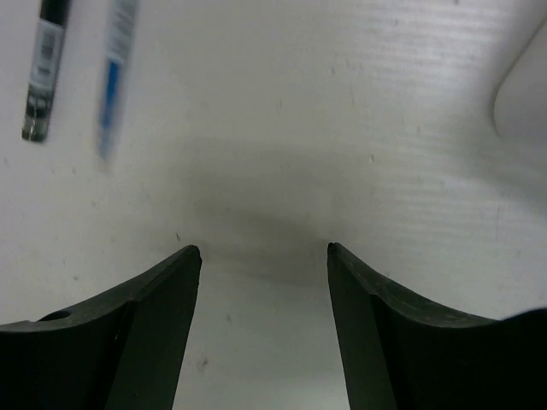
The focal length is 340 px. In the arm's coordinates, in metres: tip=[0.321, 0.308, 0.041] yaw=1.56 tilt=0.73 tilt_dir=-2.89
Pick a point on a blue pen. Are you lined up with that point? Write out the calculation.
Blue pen: at (114, 38)
Spot straight below the gripper: (269, 244)
Offset right in the image ~ -0.069 m
Offset up in the image ~ 0.095 m
Image right, in the arm's axes = (cos(yaw), sin(yaw)) = (cos(1.56), sin(1.56)) = (0.011, 1.000)
Image up, in the arm's axes = (-sin(yaw), cos(yaw)) = (-1.000, 0.011)
Move = offset right * image right + offset up * image up = -0.069 * (0.011, 1.000) + 0.095 * (-1.000, 0.011) = (-0.096, -0.068) m
New position = tip + move = (0.321, 0.308) + (-0.096, -0.068) = (0.225, 0.240) m
Length of the move = sqrt((-0.096)**2 + (-0.068)**2) = 0.118 m
Lined up (within 0.02 m)? 0.118 >= 0.02, so no
